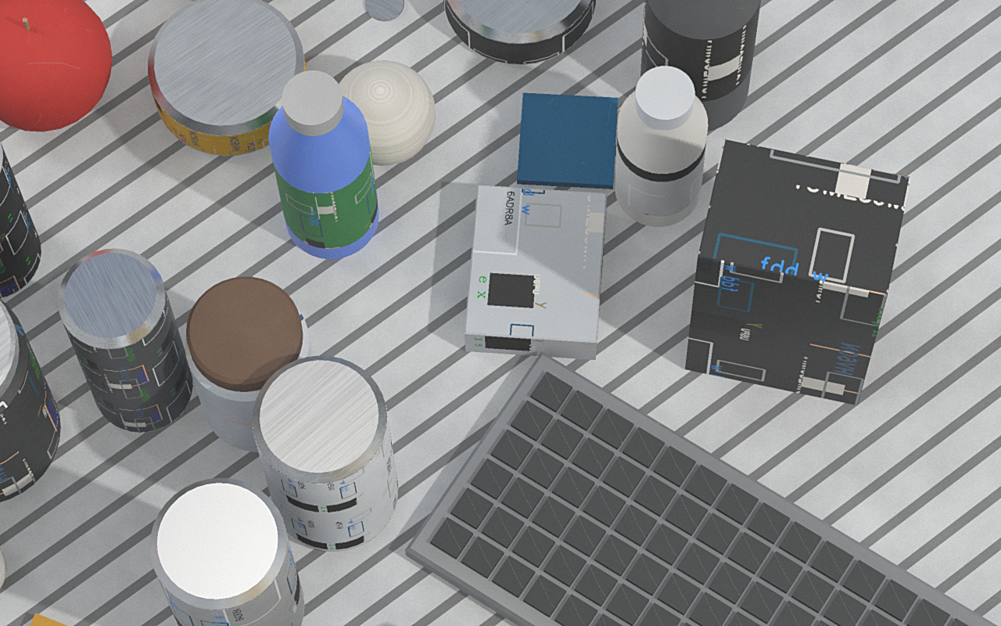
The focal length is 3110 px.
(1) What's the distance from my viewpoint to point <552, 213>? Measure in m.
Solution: roughly 1.65 m
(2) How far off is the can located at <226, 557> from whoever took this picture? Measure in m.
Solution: roughly 1.49 m
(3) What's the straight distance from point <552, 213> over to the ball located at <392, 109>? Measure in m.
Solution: roughly 0.10 m
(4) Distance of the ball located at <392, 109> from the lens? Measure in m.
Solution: roughly 1.65 m
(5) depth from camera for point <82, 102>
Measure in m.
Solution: roughly 1.66 m
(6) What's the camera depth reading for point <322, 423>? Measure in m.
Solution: roughly 1.51 m
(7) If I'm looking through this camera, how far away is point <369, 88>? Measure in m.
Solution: roughly 1.65 m
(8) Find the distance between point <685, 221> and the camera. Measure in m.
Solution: roughly 1.68 m
